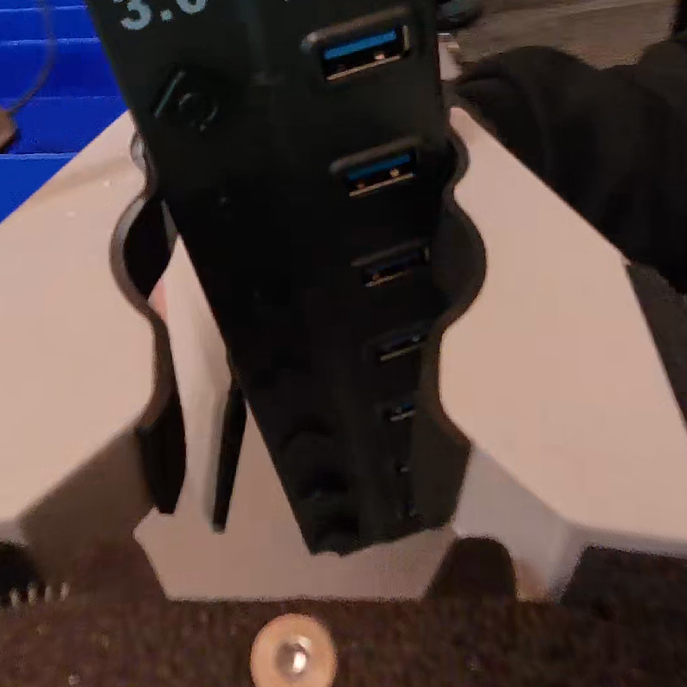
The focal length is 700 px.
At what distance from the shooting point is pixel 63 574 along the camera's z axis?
0.071 metres

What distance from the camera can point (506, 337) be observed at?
0.085m

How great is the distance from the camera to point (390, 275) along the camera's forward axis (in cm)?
12.4

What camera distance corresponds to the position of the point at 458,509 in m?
0.079
